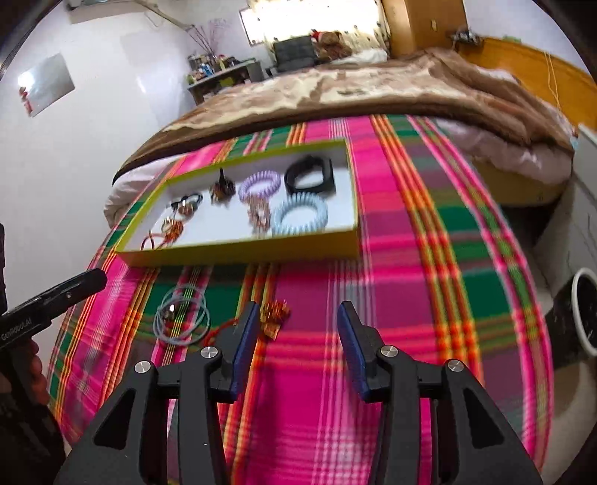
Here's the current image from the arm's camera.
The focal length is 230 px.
whether pixel (x=456, y=123) is farther from the viewer than pixel (x=368, y=304)
Write 1 for yes and 0 for no. 1
At what distance from the camera does pixel (x=176, y=373) appear? ~68 millimeters
Say which is more distant from the camera: pixel (x=353, y=115) or pixel (x=352, y=294). pixel (x=353, y=115)
I'd like the distance from the camera to pixel (x=384, y=220). ~190 millimeters
How far back from the lens is pixel (x=106, y=330)? ~185 millimeters
What is the Euclidean distance between pixel (x=384, y=220) and pixel (x=352, y=294)? ~77 millimeters
What is the distance between pixel (x=456, y=123) and pixel (x=368, y=304), measured point to point? ~518 millimeters
